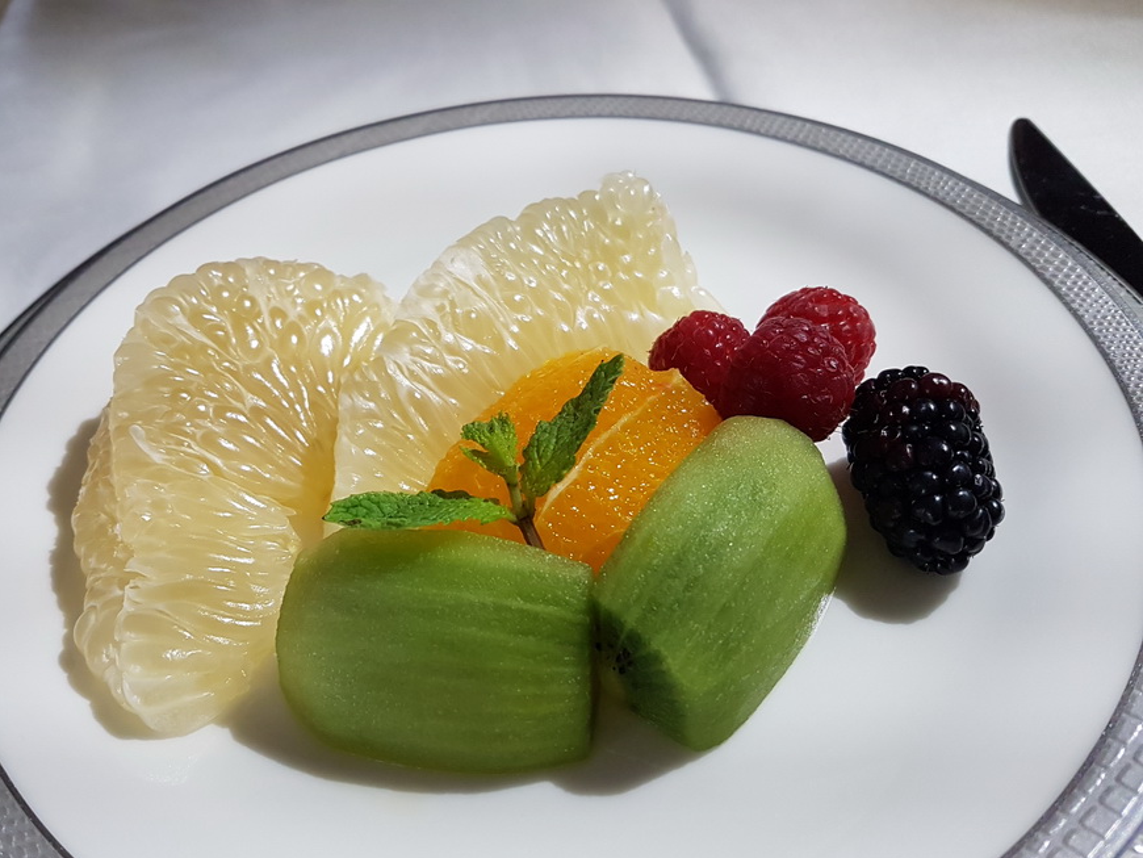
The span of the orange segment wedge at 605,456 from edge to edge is 2.8 centimetres.
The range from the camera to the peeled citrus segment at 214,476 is 23.6 centimetres.
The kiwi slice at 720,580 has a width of 3.0 centimetres.
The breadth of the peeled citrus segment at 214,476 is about 3.8 centimetres.
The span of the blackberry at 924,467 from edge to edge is 2.1 centimetres.
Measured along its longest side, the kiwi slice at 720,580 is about 4.7 centimetres.
